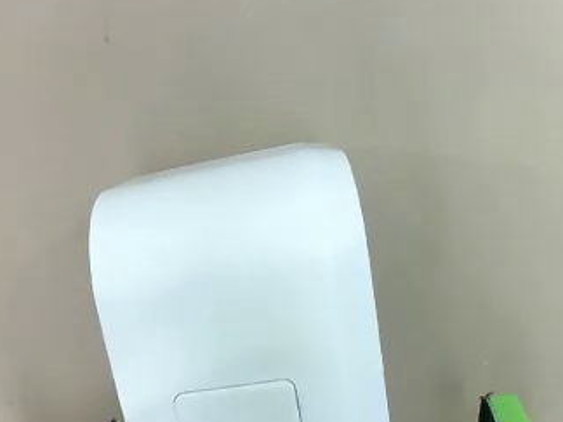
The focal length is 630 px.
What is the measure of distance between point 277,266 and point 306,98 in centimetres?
7.6

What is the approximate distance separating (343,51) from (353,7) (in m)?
0.01

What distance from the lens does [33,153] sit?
16.6 cm

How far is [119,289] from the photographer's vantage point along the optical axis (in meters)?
0.10

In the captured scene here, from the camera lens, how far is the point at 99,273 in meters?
0.10

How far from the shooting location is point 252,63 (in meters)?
0.17

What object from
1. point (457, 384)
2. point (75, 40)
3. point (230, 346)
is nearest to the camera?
point (230, 346)

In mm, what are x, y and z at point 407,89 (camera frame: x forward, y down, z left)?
(171, -34, -35)

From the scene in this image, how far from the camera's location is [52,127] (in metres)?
0.17

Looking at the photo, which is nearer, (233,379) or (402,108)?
(233,379)

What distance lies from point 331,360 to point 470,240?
8.7 cm

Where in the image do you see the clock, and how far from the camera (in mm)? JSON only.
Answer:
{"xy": [233, 275], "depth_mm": 105}

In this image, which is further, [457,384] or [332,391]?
[457,384]

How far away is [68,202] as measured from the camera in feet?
0.55

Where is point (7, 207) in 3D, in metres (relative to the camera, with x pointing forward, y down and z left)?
(0.167, -0.002, 0.077)

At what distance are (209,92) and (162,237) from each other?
0.07m

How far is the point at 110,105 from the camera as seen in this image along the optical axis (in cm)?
16.6

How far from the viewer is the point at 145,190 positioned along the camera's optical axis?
0.361 feet
